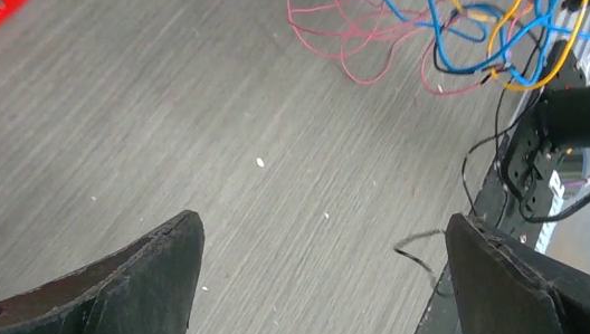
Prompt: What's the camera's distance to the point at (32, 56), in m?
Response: roughly 0.237 m

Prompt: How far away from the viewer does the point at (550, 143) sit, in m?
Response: roughly 0.475 m

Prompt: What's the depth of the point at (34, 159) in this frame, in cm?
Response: roughly 23.6 cm

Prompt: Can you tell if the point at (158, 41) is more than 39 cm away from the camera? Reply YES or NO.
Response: NO

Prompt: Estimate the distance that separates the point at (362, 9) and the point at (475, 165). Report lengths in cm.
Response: roughly 17.8 cm

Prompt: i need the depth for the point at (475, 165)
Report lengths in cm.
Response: roughly 42.6 cm

